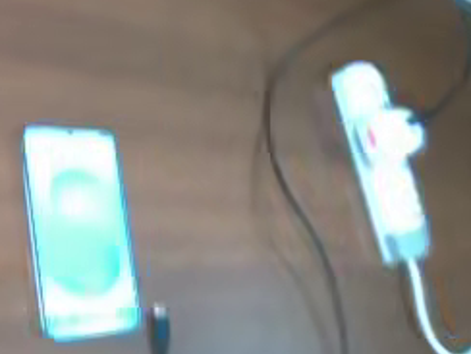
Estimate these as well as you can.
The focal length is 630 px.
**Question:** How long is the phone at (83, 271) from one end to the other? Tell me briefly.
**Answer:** Best guess, 15.1 cm.

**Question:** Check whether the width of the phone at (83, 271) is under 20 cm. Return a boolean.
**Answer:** true

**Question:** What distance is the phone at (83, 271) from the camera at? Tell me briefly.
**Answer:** About 43.8 cm from the camera.

